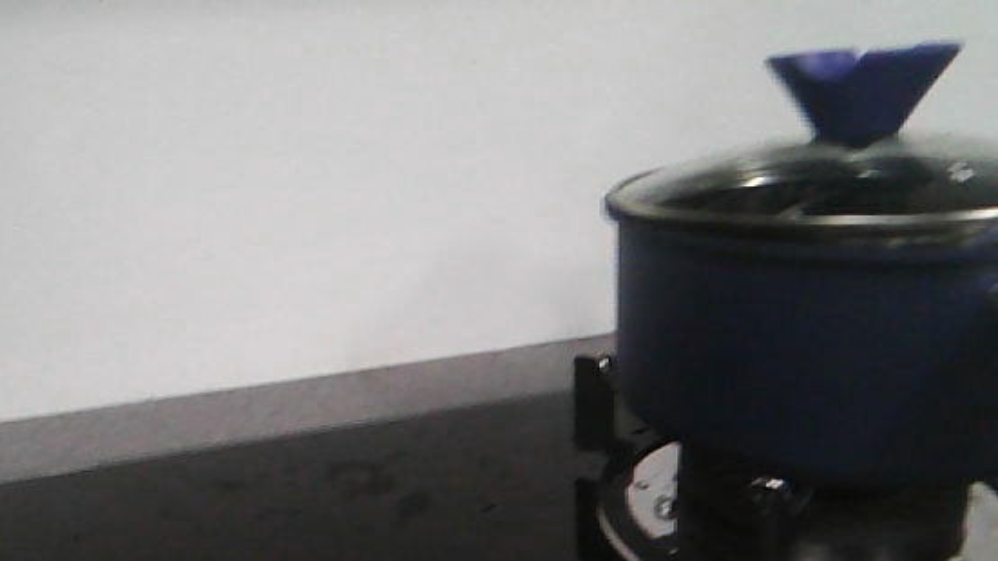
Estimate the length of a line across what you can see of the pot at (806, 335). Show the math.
Physical span ~ 14.9 cm
Edges: (802, 55), (802, 478)
Apparent span = 478 - 55 = 423 px
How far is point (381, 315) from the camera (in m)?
0.60
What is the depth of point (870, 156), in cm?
31.7
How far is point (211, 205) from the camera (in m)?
0.55
